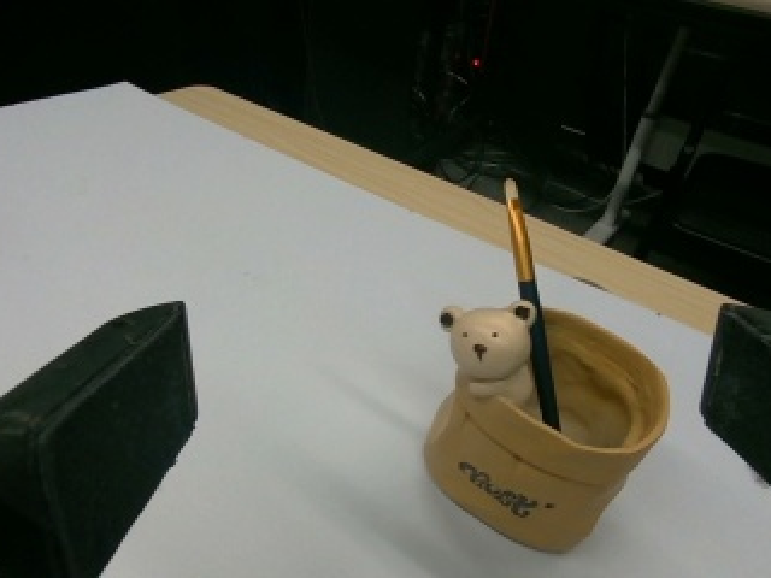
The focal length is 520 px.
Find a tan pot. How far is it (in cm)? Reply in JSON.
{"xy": [536, 478], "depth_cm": 18.9}
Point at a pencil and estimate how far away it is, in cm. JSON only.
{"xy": [516, 225], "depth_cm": 22.0}
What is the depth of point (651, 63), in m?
1.520
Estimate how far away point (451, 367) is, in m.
0.300
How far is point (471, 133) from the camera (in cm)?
205.3
